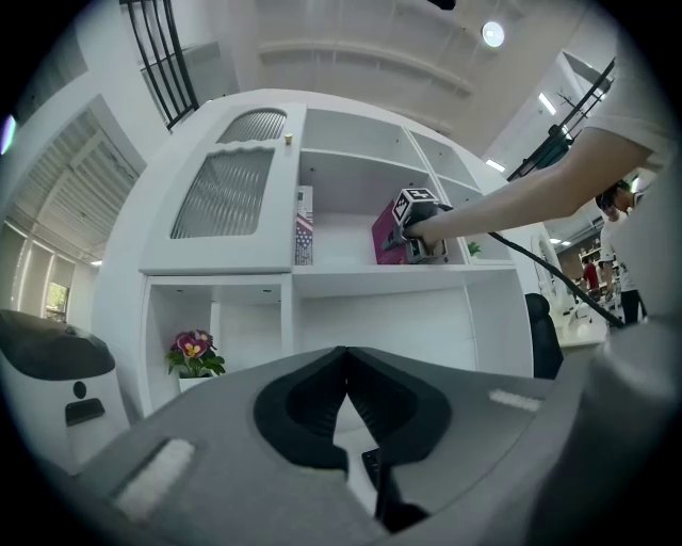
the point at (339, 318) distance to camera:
48.1 cm
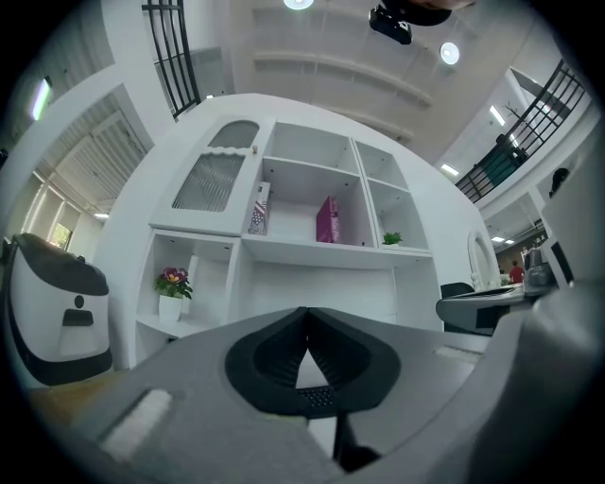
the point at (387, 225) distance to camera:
72.5 cm
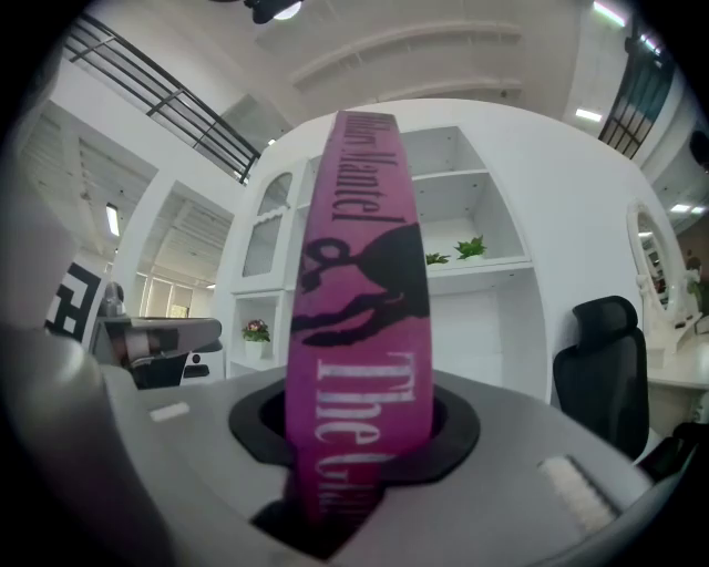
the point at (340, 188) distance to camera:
8.0 cm
